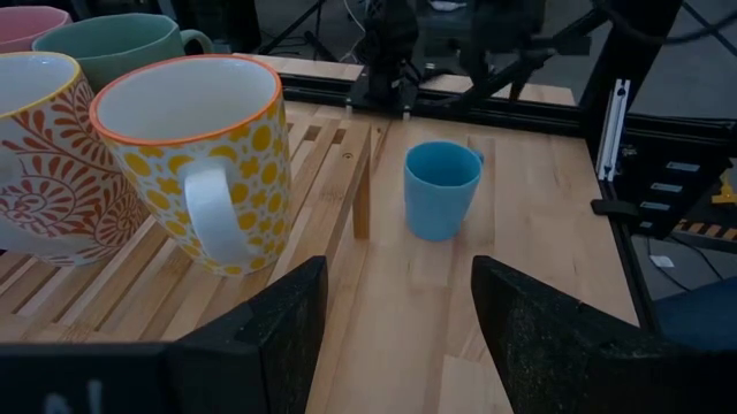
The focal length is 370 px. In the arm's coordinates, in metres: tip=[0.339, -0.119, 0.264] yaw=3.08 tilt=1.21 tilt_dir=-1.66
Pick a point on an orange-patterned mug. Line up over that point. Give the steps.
Orange-patterned mug: pixel (73, 214)
Spot straight below the gripper: below the picture
Error right in the picture ≈ -0.170 m
Error up in the picture ≈ 0.081 m
Picture right, in the arm's axes = (cos(yaw), sin(yaw)) = (cos(3.08), sin(3.08)) = (-0.998, 0.062)
Picture up, in the arm's axes = (-sin(yaw), cos(yaw)) = (-0.062, -0.998)
Move = error right × picture right + error up × picture up = -0.170 × (-0.998, 0.062) + 0.081 × (-0.062, -0.998) = (0.165, -0.091) m
Target = tip + move = (0.339, -0.119) + (0.165, -0.091) = (0.504, -0.210) m
Length of the move = √(0.165² + (-0.091)²) = 0.188 m
Lined up before moving (within 0.02 m)? 0.188 ≥ 0.02, so no
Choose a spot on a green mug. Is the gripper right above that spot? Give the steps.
Green mug: pixel (116, 44)
Spot straight below the gripper: below the picture
Error right in the picture ≈ -0.204 m
Error up in the picture ≈ 0.225 m
Picture right, in the arm's axes = (cos(yaw), sin(yaw)) = (cos(3.08), sin(3.08)) = (-0.998, 0.062)
Picture up, in the arm's axes = (-sin(yaw), cos(yaw)) = (-0.062, -0.998)
Move = error right × picture right + error up × picture up = -0.204 × (-0.998, 0.062) + 0.225 × (-0.062, -0.998) = (0.190, -0.237) m
Target = tip + move = (0.339, -0.119) + (0.190, -0.237) = (0.529, -0.356) m
Length of the move = √(0.190² + (-0.237)²) = 0.304 m
Lined up (within 0.02 m)? 0.304 ≥ 0.02, so no
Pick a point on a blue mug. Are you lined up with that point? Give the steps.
Blue mug: pixel (443, 166)
Spot straight below the gripper: below the picture
Error right in the picture ≈ 0.091 m
Error up in the picture ≈ 0.321 m
Picture right, in the arm's axes = (cos(yaw), sin(yaw)) = (cos(3.08), sin(3.08)) = (-0.998, 0.062)
Picture up, in the arm's axes = (-sin(yaw), cos(yaw)) = (-0.062, -0.998)
Move = error right × picture right + error up × picture up = 0.091 × (-0.998, 0.062) + 0.321 × (-0.062, -0.998) = (-0.111, -0.315) m
Target = tip + move = (0.339, -0.119) + (-0.111, -0.315) = (0.228, -0.434) m
Length of the move = √((-0.111)² + (-0.315)²) = 0.334 m
Lined up (within 0.02 m)? 0.334 ≥ 0.02, so no
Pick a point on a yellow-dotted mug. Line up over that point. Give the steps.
Yellow-dotted mug: pixel (188, 115)
Spot straight below the gripper: below the picture
Error right in the picture ≈ -0.109 m
Error up in the picture ≈ 0.116 m
Picture right, in the arm's axes = (cos(yaw), sin(yaw)) = (cos(3.08), sin(3.08)) = (-0.998, 0.062)
Picture up, in the arm's axes = (-sin(yaw), cos(yaw)) = (-0.062, -0.998)
Move = error right × picture right + error up × picture up = -0.109 × (-0.998, 0.062) + 0.116 × (-0.062, -0.998) = (0.102, -0.123) m
Target = tip + move = (0.339, -0.119) + (0.102, -0.123) = (0.441, -0.242) m
Length of the move = √(0.102² + (-0.123)²) = 0.160 m
Lined up before moving (within 0.02 m)? 0.160 ≥ 0.02, so no
